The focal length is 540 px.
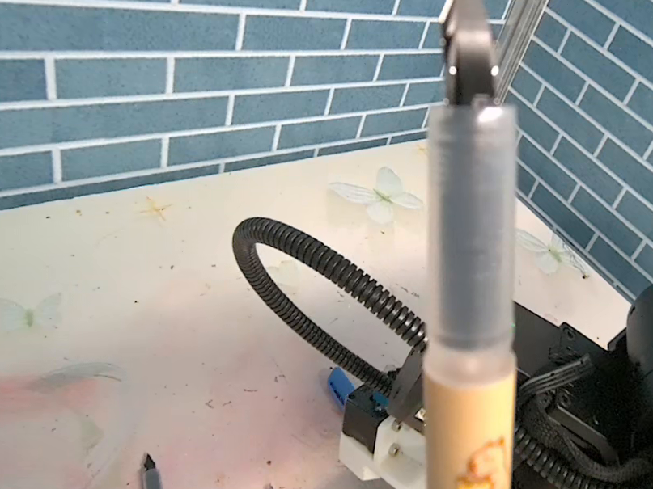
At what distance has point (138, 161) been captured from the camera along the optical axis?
1.902 ft

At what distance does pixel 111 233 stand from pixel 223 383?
0.574ft

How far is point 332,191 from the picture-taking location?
65.2 centimetres

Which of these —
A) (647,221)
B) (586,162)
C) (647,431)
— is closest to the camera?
(647,431)

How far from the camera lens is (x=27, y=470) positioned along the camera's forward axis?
394mm

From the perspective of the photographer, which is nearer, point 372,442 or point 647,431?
point 647,431

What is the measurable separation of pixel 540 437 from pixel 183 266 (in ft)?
1.301

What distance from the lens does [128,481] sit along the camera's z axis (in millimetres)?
396

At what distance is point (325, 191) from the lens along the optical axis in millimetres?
649

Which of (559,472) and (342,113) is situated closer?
(559,472)

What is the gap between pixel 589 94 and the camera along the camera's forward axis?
68.0 centimetres

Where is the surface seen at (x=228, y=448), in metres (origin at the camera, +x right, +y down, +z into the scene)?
(-0.061, 0.135, 0.420)

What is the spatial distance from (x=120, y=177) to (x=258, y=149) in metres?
0.138

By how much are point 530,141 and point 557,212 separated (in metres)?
0.111

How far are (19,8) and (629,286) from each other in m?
0.715

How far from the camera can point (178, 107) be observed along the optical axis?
0.562 m

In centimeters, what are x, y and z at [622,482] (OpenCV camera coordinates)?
(10.7, 8.1, 17.8)

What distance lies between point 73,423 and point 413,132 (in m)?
0.527

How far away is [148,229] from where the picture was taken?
0.553 metres

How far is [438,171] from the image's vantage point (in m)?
0.062

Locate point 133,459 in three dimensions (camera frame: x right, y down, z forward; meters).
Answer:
(-0.118, 0.132, 0.407)

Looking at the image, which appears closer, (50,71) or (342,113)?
(50,71)

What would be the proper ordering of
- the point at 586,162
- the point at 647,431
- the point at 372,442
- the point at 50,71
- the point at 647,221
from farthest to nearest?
the point at 586,162, the point at 647,221, the point at 50,71, the point at 372,442, the point at 647,431
